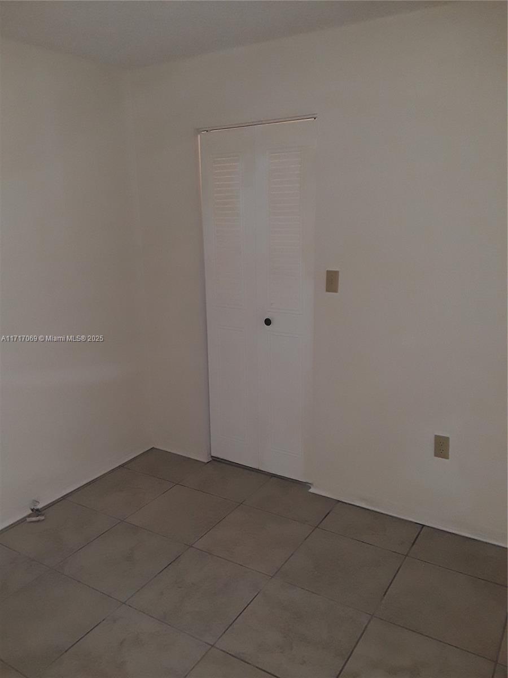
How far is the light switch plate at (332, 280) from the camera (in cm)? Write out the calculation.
Edges: (332, 270), (331, 293)
Actual size: about 12.1 cm
Size in pixels = sqrt((332 - 331)^2 + (293 - 270)^2) = 23 px
Focal length: about 550 px
Distance = focal length * actual size / size in pixels = 550 * 12.1 / 23 = 289.3 cm
